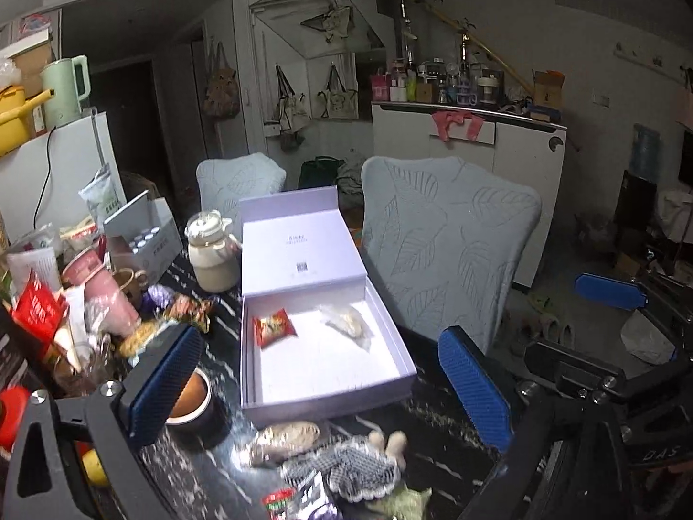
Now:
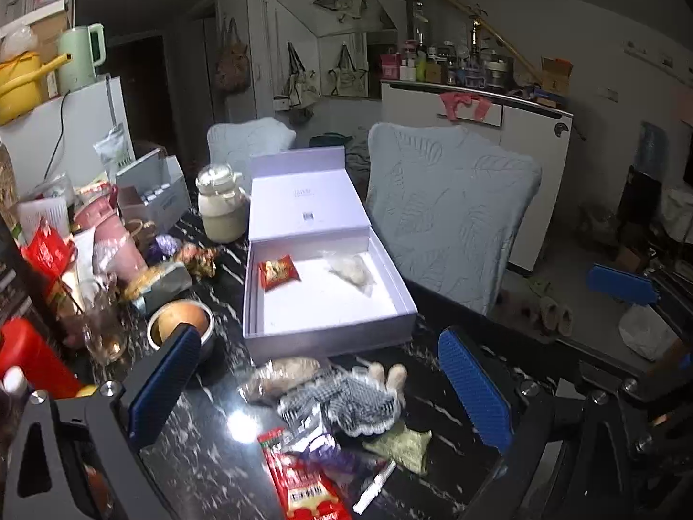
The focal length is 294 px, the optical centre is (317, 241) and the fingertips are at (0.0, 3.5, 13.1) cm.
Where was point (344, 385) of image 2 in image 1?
[344, 455]
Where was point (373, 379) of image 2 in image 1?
[373, 447]
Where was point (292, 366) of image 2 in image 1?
[292, 432]
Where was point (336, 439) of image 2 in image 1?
[338, 507]
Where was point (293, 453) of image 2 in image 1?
out of view
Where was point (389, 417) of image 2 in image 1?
[390, 482]
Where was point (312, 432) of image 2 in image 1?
[314, 502]
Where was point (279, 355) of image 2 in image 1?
[279, 419]
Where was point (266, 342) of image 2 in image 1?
[265, 410]
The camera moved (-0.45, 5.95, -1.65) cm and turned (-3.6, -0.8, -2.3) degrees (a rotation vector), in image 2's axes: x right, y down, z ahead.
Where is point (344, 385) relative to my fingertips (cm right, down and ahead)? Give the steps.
In image 1: (344, 455)
Lens distortion: too large to triangulate
Depth ≈ 26.9 cm
Right of the camera ≈ 2.8 cm
Down from the camera ≈ 14.5 cm
From the fingertips = (right, down, depth) - fingertips = (2.8, 14.5, 26.9) - (0.0, 3.5, 13.1) = (2.8, 11.0, 13.8) cm
Between the fingers? no
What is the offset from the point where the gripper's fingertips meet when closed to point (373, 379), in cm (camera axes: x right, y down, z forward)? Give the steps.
In image 1: (373, 447)
Lens distortion: too large to triangulate
Depth ≈ 27.3 cm
Right of the camera ≈ 5.8 cm
Down from the camera ≈ 14.1 cm
From the fingertips = (right, down, depth) - fingertips = (5.8, 14.1, 27.3) - (0.0, 3.5, 13.1) = (5.8, 10.6, 14.2) cm
Between the fingers? no
